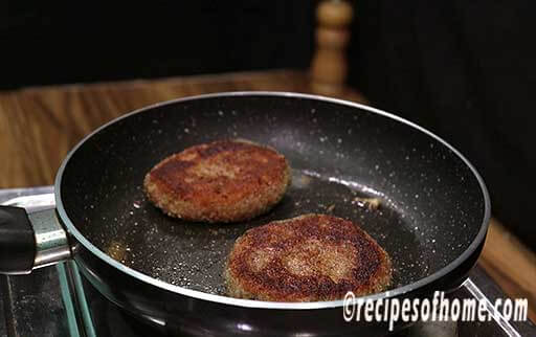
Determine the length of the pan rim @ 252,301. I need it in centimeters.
22 centimeters
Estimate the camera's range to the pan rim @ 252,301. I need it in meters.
0.46 meters
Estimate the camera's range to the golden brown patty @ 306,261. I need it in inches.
21 inches
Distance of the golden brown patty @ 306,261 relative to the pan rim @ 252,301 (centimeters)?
8 centimeters
